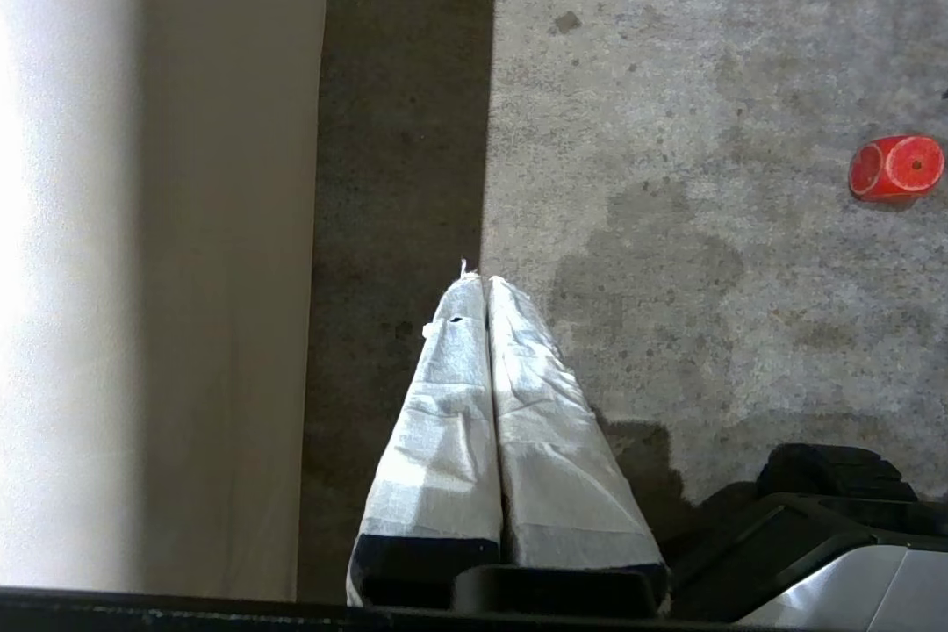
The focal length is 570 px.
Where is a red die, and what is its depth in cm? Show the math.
Location: (895, 168)
Edge pixels: (896, 135), (896, 202)
Apparent size = 202 - 135 = 67 px
Actual size ≈ 5.7 cm
Distance from the camera = focal length * actual size / apparent size = 570 * 5.7 / 67 = 48.5 cm
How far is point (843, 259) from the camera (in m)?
0.545
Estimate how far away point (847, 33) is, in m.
0.531
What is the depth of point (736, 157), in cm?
54.3
